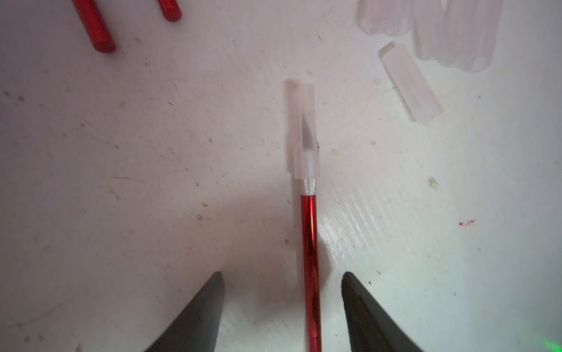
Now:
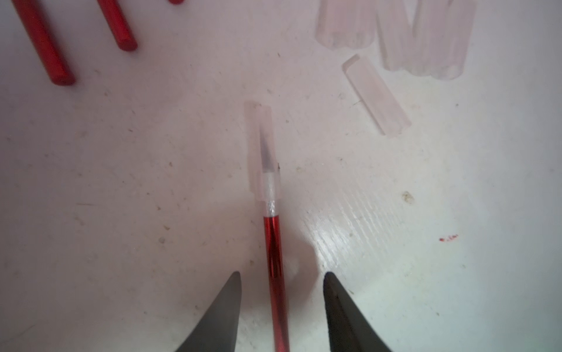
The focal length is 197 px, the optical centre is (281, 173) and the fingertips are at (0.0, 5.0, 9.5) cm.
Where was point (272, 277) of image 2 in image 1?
[307, 255]
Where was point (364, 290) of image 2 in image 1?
[390, 271]
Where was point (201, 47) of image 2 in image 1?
[244, 23]
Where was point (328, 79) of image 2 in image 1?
[365, 64]
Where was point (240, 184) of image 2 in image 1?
[278, 163]
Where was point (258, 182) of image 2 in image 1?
[297, 161]
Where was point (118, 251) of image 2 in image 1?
[155, 227]
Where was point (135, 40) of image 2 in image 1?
[180, 10]
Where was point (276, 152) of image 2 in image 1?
[316, 131]
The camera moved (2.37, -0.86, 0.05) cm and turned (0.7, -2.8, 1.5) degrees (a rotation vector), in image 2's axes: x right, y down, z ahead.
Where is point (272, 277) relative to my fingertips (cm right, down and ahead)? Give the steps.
In image 1: (307, 255)
Lens distortion: small
Corrected for the turn = (307, 255) rotated by (-0.7, 2.8, -1.5) degrees = (319, 258)
Disparity in x = 319 - 272 = 47 px
Pixels from centre = 319 - 281 = 38 px
Depth = (focal length × move right - pixels from centre × move ahead) / disparity = (197 × 2.37 - 38 × 0.05) / 47 = (466.89 - 1.9) / 47 = 464.99 / 47 = 9.9 cm
Right of the camera ≈ -0.5 cm
Down from the camera ≈ 4.9 cm
Offset = (right, down, depth) - fingertips = (-0.5, 4.9, 9.9) - (0.0, 5.0, 9.5) = (-0.5, -0.1, 0.4) cm
Between the fingers? yes
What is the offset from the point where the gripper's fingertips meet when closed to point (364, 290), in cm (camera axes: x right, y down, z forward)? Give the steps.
In image 1: (390, 271)
Lens distortion: small
Corrected for the turn = (390, 271) rotated by (-0.7, 2.8, -1.5) degrees = (406, 274)
Disparity in x = 406 - 364 = 42 px
Pixels from centre = 406 - 281 = 125 px
Depth = (focal length × move right - pixels from centre × move ahead) / disparity = (197 × 2.37 - 125 × 0.05) / 42 = (466.89 - 6.25) / 42 = 460.64 / 42 = 11.0 cm
Right of the camera ≈ 4.6 cm
Down from the camera ≈ 6.2 cm
Offset = (right, down, depth) - fingertips = (4.6, 6.2, 11.0) - (0.0, 5.0, 9.5) = (4.6, 1.2, 1.5) cm
Between the fingers? maybe
